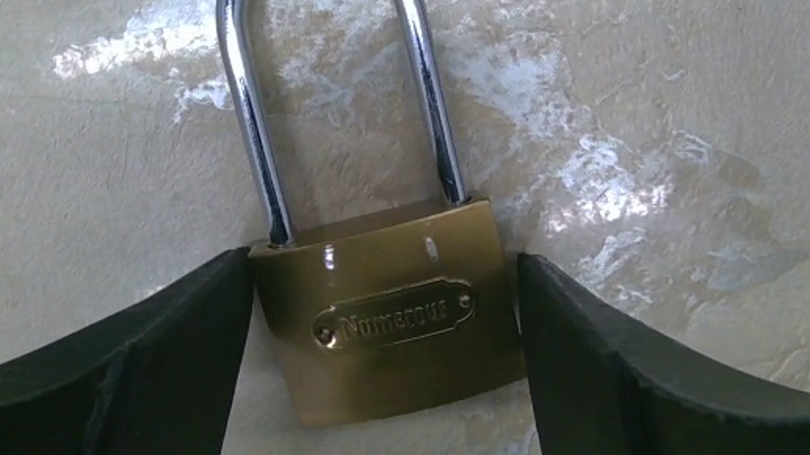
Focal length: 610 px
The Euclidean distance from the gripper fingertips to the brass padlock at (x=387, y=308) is 1.5 centimeters.
